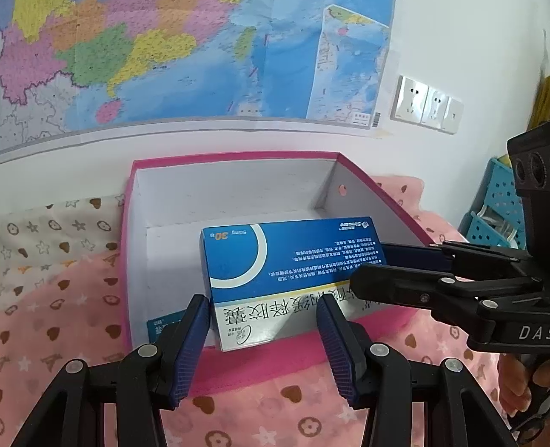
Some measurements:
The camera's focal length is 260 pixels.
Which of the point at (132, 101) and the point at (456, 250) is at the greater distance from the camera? When the point at (132, 101) and the point at (456, 250) are compared by camera distance, the farther is the point at (132, 101).
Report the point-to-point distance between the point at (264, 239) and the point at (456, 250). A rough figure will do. A string stretched from the point at (264, 239) to the point at (456, 250) would measure 129 millimeters.
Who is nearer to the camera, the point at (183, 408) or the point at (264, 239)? In this photo, of the point at (183, 408) and the point at (264, 239), the one closer to the camera is the point at (264, 239).
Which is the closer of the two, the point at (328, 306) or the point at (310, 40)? Between the point at (310, 40) and the point at (328, 306), the nearer to the camera turns out to be the point at (328, 306).
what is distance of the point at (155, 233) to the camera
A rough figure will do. The point at (155, 233) sits 333 millimeters from the camera.
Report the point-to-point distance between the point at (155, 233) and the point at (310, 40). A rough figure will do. The estimated distance from the point at (310, 40) to the point at (155, 233) is 343 millimeters.
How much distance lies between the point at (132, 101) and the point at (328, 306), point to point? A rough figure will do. The distance of the point at (132, 101) from the point at (328, 306) is about 313 millimeters.
